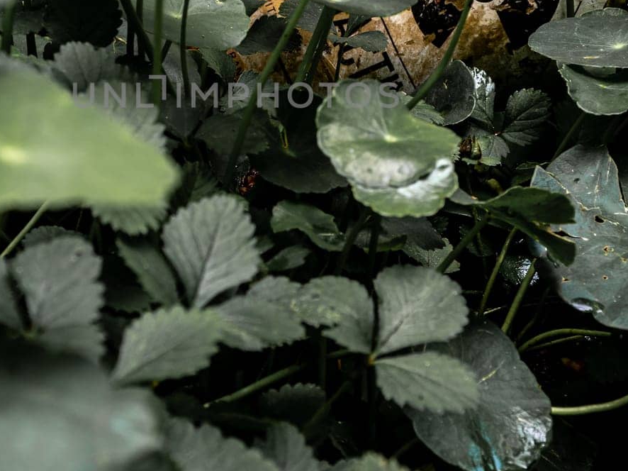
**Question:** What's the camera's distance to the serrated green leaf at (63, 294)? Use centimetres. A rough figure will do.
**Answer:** 25cm

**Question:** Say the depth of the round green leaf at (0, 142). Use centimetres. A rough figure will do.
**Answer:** 22cm

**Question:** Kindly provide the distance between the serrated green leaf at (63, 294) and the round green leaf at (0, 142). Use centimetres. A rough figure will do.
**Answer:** 5cm

